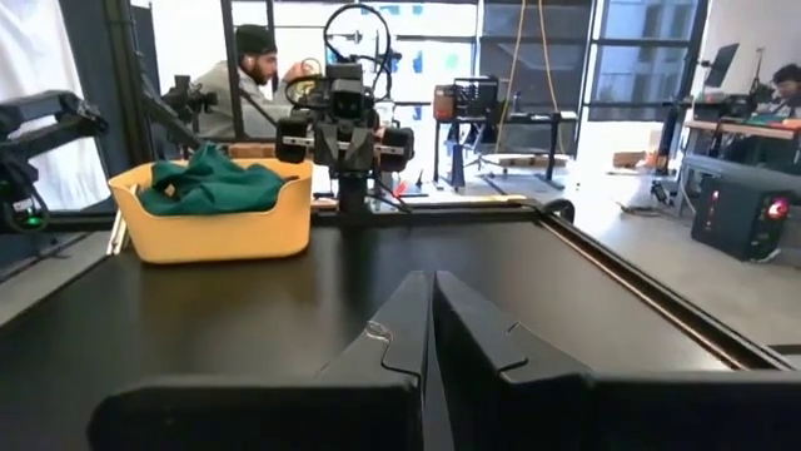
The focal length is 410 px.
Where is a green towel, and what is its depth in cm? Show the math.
Location: (214, 182)
Edges: (151, 180), (280, 177)
Span in the image = sqrt((280 - 151)**2 + (180 - 177)**2) = 129 px
True span ~ 18.6 cm
Distance from the camera = focal length * true span / span in the image = 410 * 18.6 / 129 = 59.1 cm
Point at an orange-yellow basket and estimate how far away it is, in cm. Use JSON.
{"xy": [225, 226], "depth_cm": 55.0}
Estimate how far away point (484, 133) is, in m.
4.17
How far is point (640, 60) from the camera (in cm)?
428.6
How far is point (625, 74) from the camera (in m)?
4.32
